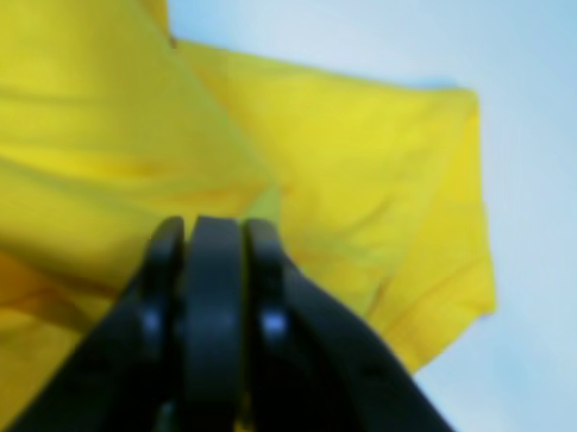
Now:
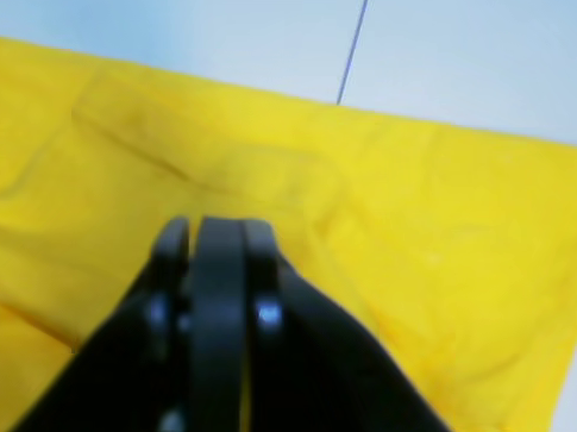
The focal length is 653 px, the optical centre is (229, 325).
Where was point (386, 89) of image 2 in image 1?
out of view
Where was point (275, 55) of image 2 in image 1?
out of view
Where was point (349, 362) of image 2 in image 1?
on the gripper
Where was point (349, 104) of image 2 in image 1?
out of view
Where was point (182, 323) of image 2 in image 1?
on the gripper
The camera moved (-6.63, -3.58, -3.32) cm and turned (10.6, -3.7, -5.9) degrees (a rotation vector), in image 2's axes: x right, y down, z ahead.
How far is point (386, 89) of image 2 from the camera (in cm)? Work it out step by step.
Same point in image 1: out of view, so can't triangulate
Depth ≈ 27.0 cm
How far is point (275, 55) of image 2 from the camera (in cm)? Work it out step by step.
Same point in image 1: out of view, so can't triangulate
Depth ≈ 27.8 cm
